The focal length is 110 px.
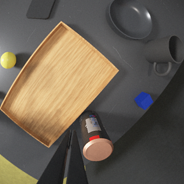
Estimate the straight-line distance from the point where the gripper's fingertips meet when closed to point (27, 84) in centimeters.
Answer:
19.4

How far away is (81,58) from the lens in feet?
0.857

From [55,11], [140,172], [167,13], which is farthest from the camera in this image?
[140,172]

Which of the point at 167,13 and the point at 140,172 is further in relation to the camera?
the point at 140,172

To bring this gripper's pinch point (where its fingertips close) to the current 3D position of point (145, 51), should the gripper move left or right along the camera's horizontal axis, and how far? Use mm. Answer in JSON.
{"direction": "right", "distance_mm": 174}

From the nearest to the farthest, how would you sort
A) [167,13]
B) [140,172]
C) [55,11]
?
[55,11] → [167,13] → [140,172]

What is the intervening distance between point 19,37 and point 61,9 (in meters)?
0.133

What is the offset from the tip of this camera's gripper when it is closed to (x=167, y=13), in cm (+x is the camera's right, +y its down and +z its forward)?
(30.2, -32.7, 13.1)

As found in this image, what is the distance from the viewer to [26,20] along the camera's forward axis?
21.9cm

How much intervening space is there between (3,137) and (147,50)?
51.7 cm

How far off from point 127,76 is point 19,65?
0.287 metres

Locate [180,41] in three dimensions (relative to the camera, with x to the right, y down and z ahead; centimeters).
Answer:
(21.4, -11.8, 19.4)

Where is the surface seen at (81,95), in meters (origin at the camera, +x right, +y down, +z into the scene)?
(-0.026, 0.009, 0.279)

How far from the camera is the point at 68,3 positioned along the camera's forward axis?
8.98 inches

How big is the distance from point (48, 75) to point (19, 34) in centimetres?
14.1

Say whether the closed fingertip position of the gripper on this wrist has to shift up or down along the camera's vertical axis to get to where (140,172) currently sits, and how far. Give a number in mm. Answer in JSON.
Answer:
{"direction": "down", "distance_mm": 313}

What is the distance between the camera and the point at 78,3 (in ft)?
0.759

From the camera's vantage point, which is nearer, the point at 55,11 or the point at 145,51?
the point at 55,11

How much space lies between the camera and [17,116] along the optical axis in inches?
10.41

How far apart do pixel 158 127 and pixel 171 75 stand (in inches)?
12.79

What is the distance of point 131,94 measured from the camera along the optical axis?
0.303m

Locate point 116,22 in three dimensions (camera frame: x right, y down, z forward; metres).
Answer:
(0.068, -0.180, 0.249)

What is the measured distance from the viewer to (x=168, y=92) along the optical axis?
619 millimetres

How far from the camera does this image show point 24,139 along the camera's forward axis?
28.4 cm

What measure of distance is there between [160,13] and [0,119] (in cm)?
62.8

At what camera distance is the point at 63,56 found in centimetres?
25.4
